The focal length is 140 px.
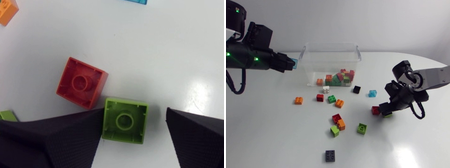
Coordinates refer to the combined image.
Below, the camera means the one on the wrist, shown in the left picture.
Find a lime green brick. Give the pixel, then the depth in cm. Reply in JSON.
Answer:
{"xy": [125, 120], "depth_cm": 11.0}

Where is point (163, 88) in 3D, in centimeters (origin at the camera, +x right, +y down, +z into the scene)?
(4.4, 0.4, 11.9)

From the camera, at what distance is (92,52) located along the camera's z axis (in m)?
0.129

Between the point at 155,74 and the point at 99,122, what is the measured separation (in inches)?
2.45

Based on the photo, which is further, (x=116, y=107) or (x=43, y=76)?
(x=43, y=76)

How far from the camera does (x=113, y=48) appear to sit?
4.98 inches

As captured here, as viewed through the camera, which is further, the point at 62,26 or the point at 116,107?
the point at 62,26

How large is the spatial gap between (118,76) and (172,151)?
8.6 centimetres

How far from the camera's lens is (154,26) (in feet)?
0.399

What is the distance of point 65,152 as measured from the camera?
6.1 cm

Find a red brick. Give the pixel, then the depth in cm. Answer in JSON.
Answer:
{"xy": [81, 81], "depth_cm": 11.5}

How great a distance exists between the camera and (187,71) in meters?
0.116

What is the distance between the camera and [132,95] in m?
0.123

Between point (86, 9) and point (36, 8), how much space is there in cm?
7.0

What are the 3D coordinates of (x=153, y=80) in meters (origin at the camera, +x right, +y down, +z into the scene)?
(0.036, -0.003, 0.121)

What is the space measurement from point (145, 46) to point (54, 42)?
0.091m

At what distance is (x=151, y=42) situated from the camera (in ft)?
0.399

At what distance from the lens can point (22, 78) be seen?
0.141 m
